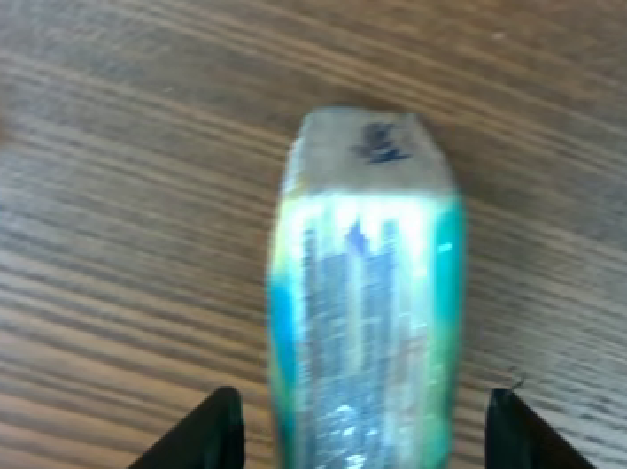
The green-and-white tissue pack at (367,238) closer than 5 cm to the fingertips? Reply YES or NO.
YES
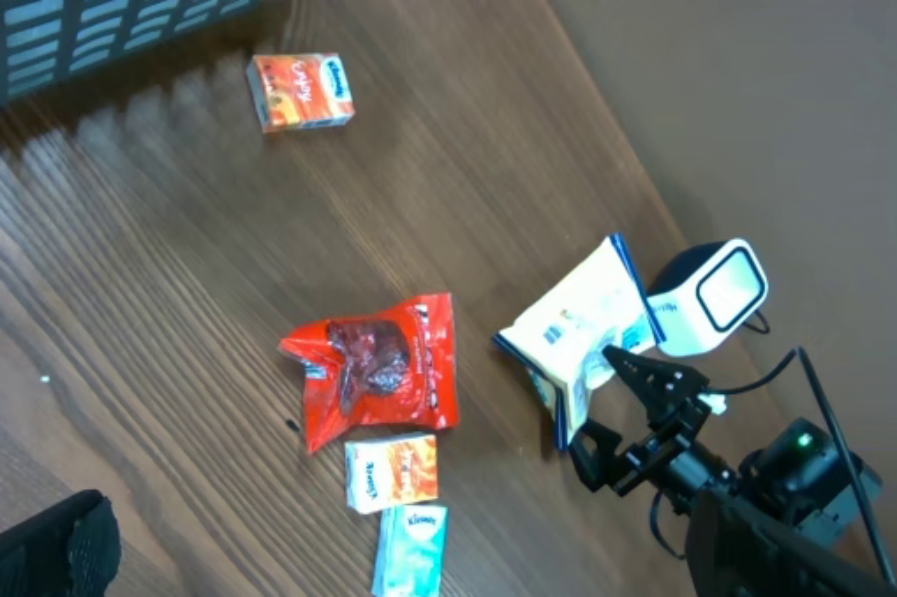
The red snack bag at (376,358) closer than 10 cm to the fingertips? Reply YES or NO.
NO
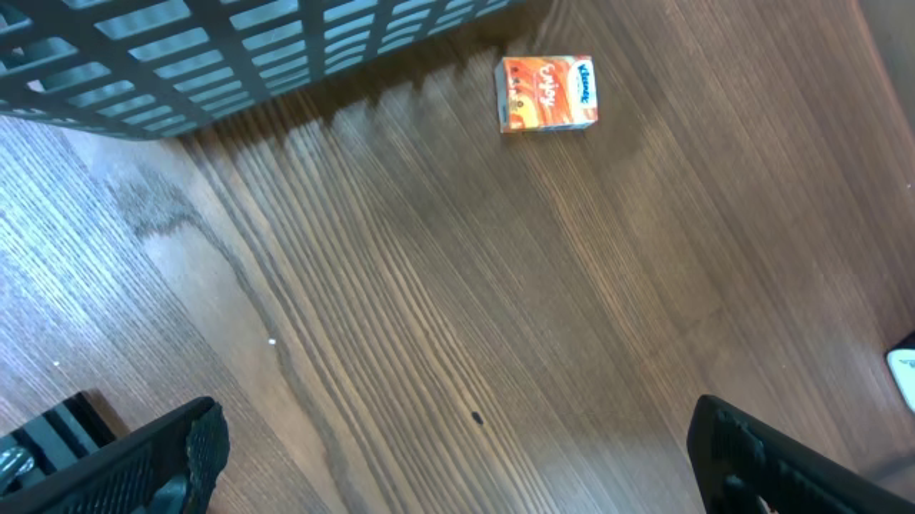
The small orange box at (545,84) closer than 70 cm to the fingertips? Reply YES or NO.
YES
